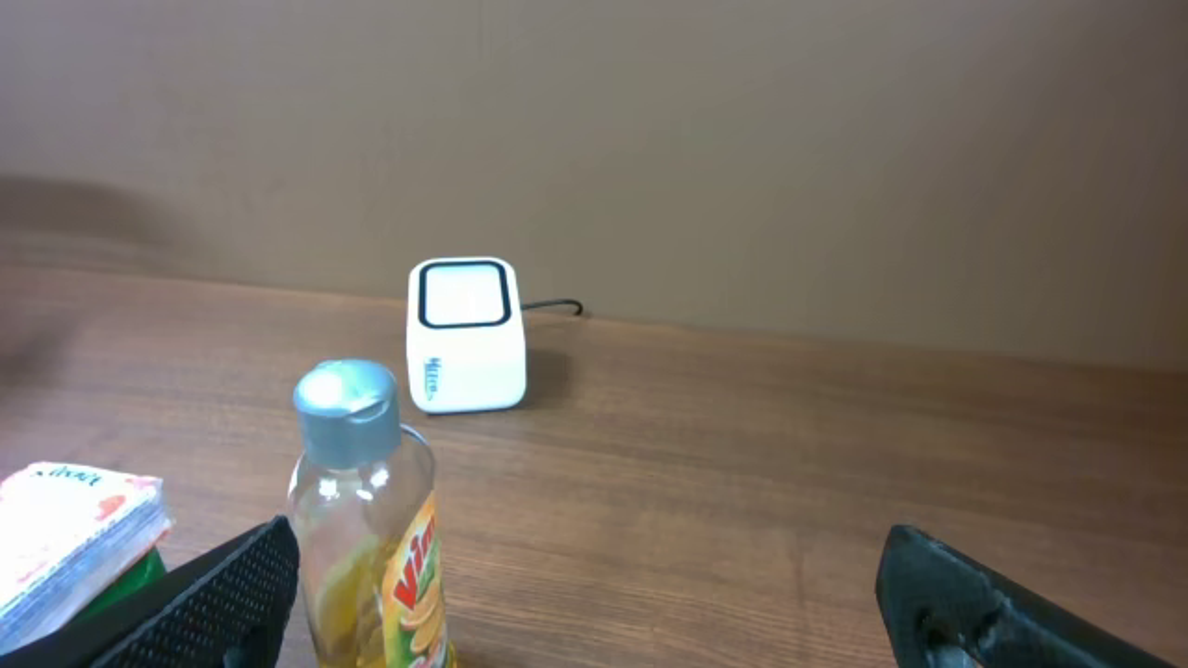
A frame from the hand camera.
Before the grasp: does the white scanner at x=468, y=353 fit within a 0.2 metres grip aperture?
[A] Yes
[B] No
A
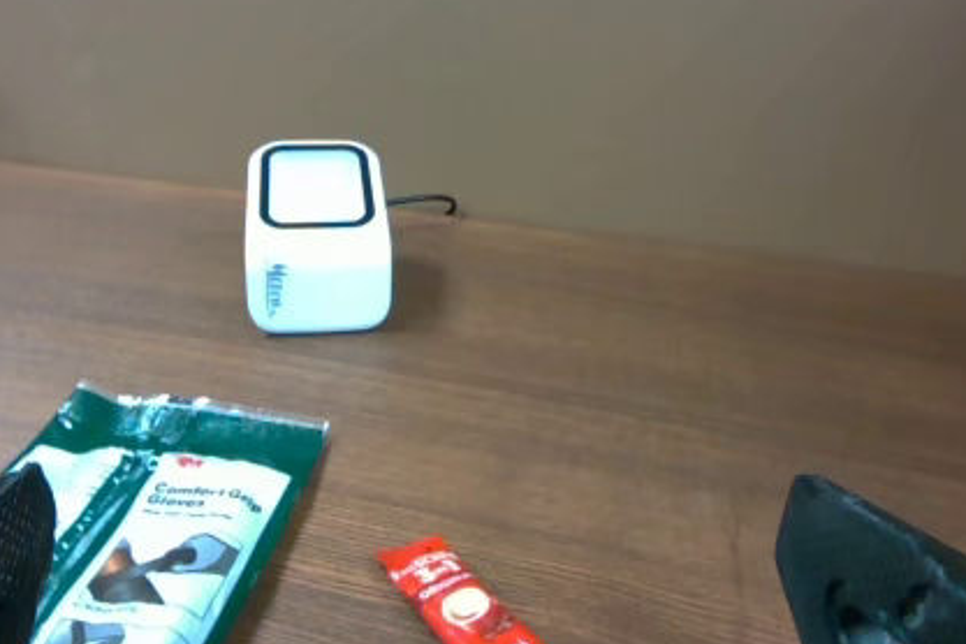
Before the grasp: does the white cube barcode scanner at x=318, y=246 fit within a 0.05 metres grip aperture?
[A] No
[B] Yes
A
